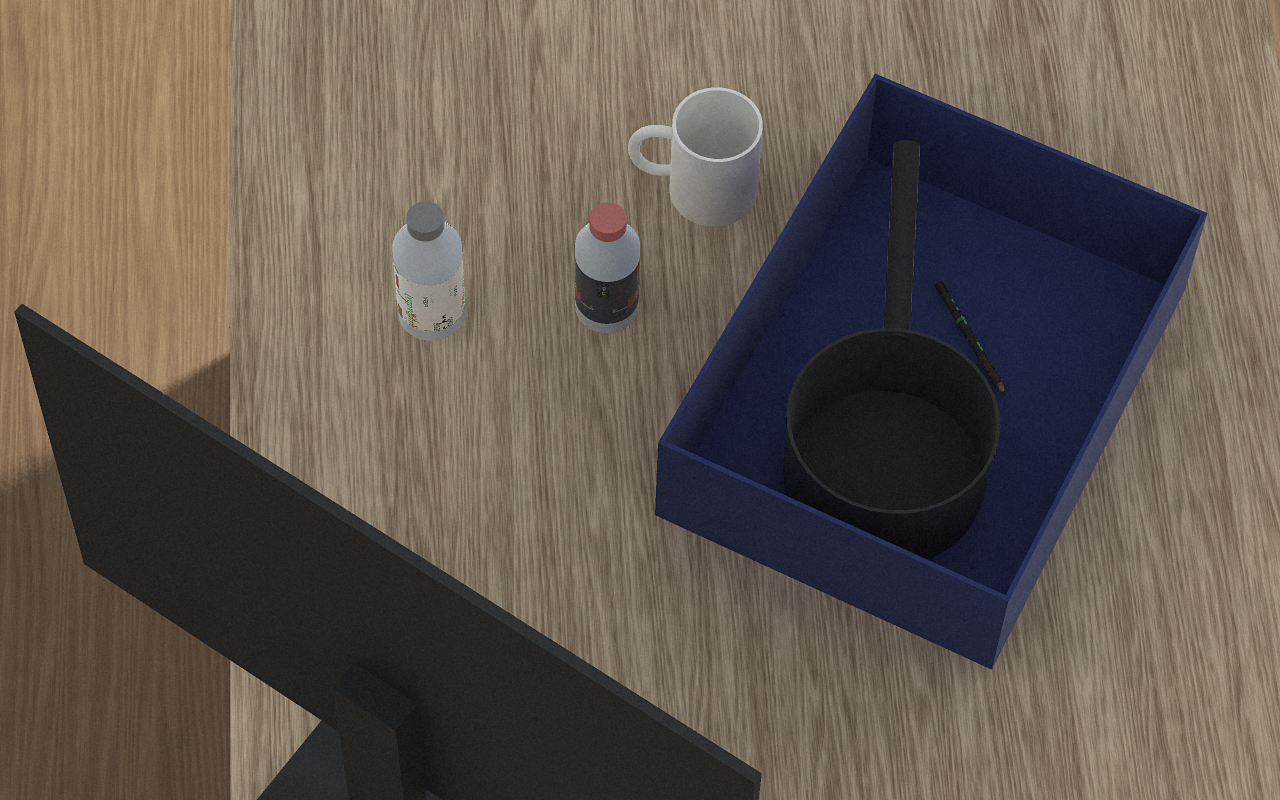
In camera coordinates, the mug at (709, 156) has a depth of 2.91 m.
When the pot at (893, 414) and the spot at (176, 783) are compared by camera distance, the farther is the spot at (176, 783).
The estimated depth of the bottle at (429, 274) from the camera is 2.73 m.
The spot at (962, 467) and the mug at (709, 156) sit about 0.37 m from each other.
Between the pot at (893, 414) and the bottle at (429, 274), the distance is 0.40 m.
